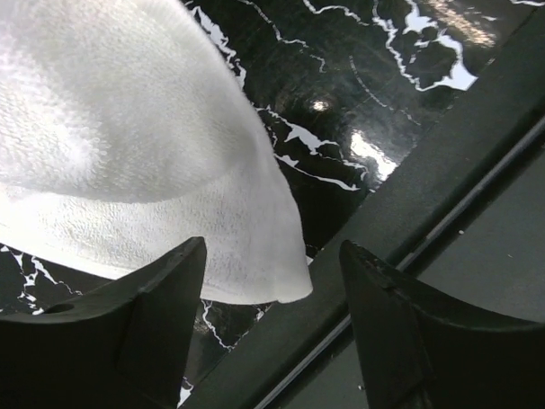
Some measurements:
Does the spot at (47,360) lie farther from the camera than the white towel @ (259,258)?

no

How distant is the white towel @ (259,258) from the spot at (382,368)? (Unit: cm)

7.6 centimeters

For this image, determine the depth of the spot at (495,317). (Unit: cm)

7.3 centimeters

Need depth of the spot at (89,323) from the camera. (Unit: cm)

6.2 centimeters

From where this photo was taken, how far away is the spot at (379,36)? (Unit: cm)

14.6 centimeters

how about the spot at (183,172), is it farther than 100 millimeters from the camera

yes

